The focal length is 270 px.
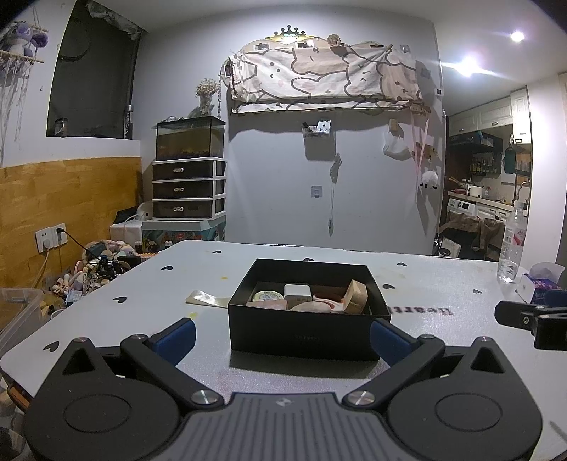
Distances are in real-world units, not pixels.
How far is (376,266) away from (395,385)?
24.38 inches

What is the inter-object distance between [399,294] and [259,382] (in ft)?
1.143

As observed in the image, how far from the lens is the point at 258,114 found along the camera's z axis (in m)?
1.180

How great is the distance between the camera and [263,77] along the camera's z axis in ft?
3.552

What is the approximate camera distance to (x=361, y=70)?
39.77 inches

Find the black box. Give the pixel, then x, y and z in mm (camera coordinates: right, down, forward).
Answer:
[304,331], at (26, 84, 304)

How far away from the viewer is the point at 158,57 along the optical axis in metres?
1.108

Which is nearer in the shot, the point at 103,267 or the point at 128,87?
the point at 103,267

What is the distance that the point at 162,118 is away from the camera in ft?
4.010

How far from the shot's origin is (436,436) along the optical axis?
4.0 centimetres

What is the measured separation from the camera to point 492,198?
228.1 cm

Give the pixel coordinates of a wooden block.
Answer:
(356, 296)

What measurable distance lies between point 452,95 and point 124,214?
300.9 cm

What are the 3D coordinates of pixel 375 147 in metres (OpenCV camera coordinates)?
(0.455, -0.547, 1.154)

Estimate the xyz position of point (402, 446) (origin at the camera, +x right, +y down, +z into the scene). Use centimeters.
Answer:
(2.4, 3.8, 4.0)

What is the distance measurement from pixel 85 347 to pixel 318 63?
1.405m

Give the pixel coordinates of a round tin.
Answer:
[267, 296]

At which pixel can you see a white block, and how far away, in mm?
[296,291], 435 mm

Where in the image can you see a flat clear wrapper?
(207, 298)

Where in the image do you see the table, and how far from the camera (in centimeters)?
(442,294), 49.1 centimeters

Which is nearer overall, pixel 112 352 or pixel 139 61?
pixel 112 352

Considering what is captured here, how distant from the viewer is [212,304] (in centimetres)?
44.0

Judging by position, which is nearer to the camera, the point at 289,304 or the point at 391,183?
the point at 289,304
